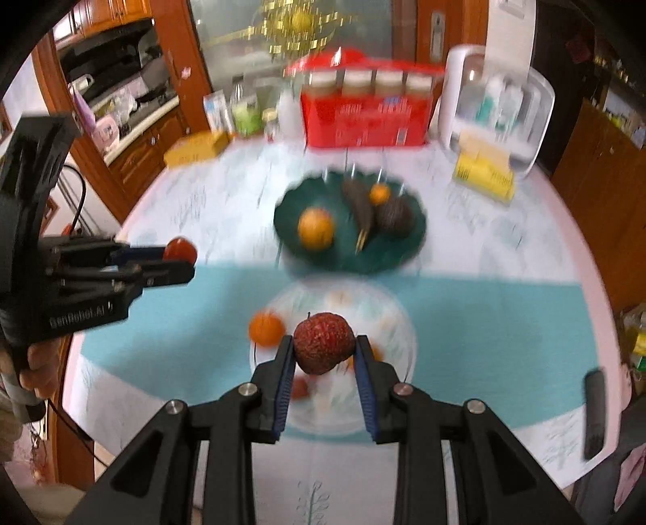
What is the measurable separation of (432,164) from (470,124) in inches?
5.29

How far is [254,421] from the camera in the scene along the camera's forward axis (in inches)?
2.53

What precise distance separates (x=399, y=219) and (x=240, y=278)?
0.24 meters

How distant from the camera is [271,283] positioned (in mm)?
343

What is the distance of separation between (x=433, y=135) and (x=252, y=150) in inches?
19.51

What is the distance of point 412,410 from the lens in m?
0.06

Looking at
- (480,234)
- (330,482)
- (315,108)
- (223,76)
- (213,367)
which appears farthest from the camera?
(223,76)

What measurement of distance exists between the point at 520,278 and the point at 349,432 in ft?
1.14

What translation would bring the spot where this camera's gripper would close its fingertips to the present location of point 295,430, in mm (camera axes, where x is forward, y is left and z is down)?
(110, 33, 135)

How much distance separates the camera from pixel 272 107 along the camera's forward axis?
0.55 m

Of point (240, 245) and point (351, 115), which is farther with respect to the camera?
point (351, 115)

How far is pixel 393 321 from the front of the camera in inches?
11.81

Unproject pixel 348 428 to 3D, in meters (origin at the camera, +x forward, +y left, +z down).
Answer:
(0.237, -0.027, 0.167)

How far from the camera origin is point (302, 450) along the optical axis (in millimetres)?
226

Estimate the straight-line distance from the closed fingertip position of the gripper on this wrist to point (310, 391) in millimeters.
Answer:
164

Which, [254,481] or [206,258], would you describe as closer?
[254,481]

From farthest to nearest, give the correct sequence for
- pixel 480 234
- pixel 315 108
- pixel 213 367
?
pixel 315 108 → pixel 480 234 → pixel 213 367

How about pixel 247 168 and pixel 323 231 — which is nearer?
pixel 323 231

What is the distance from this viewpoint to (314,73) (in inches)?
13.96

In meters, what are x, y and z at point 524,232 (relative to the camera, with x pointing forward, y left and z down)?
(0.357, -0.389, -0.088)

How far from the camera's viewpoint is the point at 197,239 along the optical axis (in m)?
0.40

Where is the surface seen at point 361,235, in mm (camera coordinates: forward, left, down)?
(342, -53, -60)

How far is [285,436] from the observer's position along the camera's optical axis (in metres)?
0.24

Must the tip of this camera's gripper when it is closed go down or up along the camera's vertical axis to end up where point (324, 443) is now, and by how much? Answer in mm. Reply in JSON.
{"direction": "down", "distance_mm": 147}

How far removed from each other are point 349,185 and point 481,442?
1.251 feet

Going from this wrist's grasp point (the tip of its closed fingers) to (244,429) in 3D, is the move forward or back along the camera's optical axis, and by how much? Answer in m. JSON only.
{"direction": "back", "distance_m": 0.071}

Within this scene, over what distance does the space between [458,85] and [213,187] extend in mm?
576
